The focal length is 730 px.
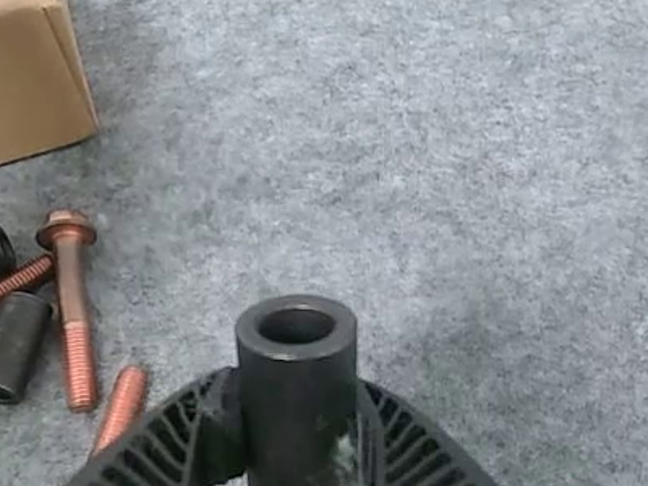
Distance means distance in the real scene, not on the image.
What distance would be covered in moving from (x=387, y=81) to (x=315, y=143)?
0.156ft

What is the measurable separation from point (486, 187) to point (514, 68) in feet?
0.228

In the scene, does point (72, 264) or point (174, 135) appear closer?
point (72, 264)

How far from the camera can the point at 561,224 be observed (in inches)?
11.05

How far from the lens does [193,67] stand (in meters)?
0.333

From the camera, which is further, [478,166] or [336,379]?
[478,166]

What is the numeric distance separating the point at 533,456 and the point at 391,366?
5.4 cm

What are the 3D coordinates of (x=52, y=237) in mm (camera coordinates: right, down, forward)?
(-98, -2, 267)

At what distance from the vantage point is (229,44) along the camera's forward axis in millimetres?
341

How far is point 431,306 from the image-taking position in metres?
0.261

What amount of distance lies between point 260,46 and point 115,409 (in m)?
0.182

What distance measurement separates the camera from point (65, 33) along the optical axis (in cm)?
26.5

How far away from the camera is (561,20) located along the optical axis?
346mm

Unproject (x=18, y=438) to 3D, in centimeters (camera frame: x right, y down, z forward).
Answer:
(-9.9, 6.4, 23.8)

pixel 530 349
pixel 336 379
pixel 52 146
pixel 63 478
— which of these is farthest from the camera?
pixel 52 146

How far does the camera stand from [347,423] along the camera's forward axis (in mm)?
123

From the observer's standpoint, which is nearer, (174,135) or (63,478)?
(63,478)

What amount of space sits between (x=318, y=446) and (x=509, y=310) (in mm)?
155

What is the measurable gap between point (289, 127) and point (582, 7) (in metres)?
0.156

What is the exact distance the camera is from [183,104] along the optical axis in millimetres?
321

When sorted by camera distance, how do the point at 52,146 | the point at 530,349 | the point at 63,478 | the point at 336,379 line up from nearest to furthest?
the point at 336,379
the point at 63,478
the point at 530,349
the point at 52,146

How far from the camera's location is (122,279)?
271 mm

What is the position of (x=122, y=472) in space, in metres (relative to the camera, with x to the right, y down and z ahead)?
(-0.027, 0.031, 0.099)
